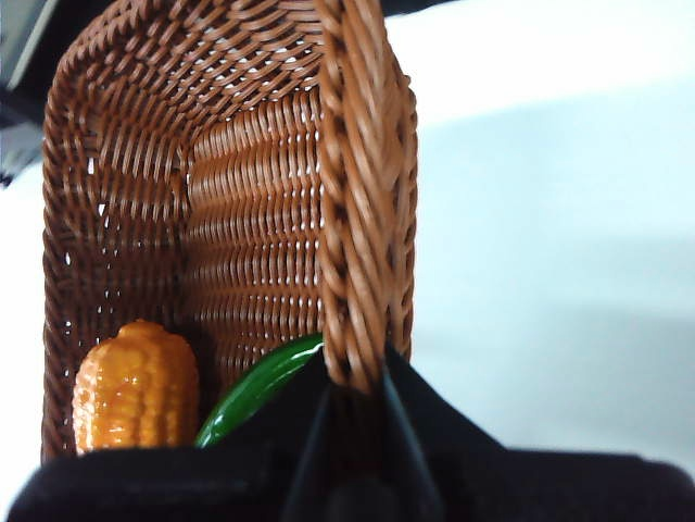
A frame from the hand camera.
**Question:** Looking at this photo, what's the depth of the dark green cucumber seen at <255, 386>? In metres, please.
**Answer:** 0.173

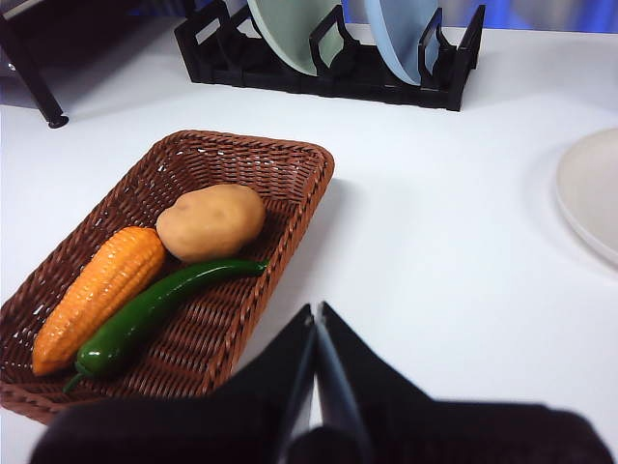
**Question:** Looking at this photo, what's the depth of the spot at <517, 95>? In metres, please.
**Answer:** 0.553

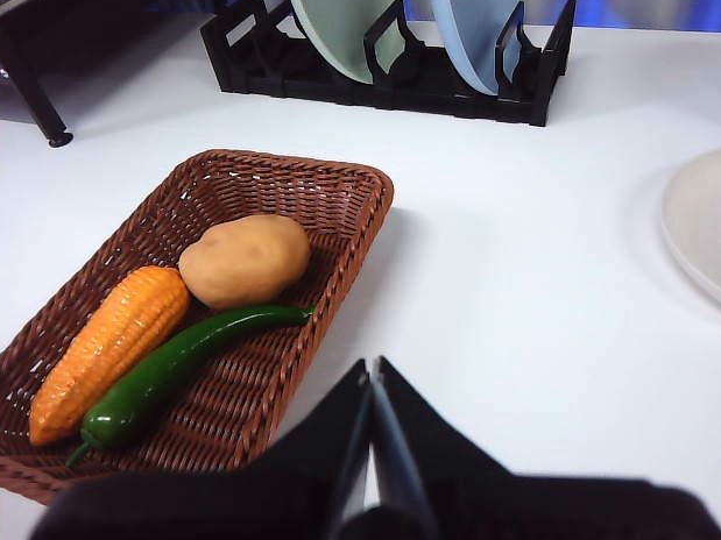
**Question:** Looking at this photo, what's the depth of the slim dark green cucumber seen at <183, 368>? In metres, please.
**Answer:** 0.340

